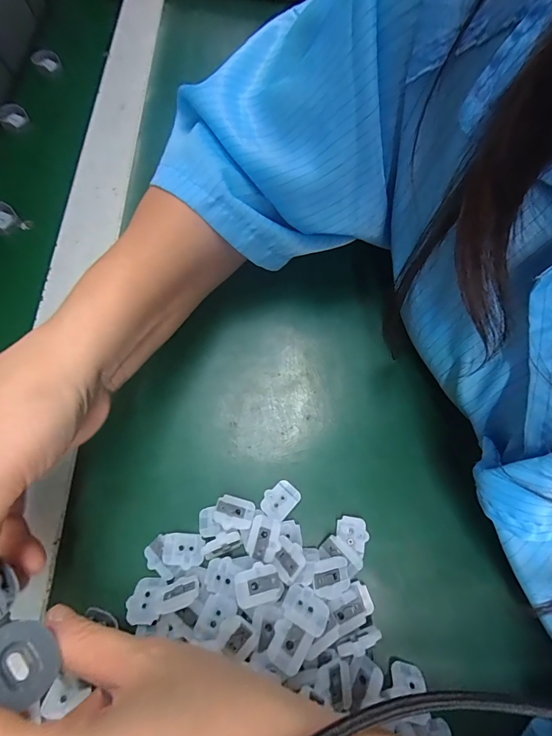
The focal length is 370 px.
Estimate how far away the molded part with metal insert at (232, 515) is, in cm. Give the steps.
Opposite edges: (213, 512), (254, 512)
Actual size: about 2.3 cm
Apparent size = 254 - 213 = 41 px
Distance = focal length * actual size / apparent size = 370 * 2.3 / 41 = 20.8 cm
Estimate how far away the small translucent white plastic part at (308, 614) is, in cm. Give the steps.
Opposite edges: (286, 594), (327, 623)
Actual size: about 2.4 cm
Apparent size = sqrt((327 - 286)^2 + (623 - 594)^2) = 50 px
Distance = focal length * actual size / apparent size = 370 * 2.4 / 50 = 17.8 cm
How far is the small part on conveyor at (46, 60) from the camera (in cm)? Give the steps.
Opposite edges: (31, 61), (60, 61)
Actual size: about 3.3 cm
Apparent size = 60 - 31 = 29 px
Distance = focal length * actual size / apparent size = 370 * 3.3 / 29 = 42.1 cm
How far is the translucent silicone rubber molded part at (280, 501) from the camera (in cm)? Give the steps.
Opposite edges: (292, 485), (267, 515)
Actual size: about 2.2 cm
Apparent size = sqrt((292 - 267)^2 + (515 - 485)^2) = 39 px
Distance = focal length * actual size / apparent size = 370 * 2.2 / 39 = 20.9 cm
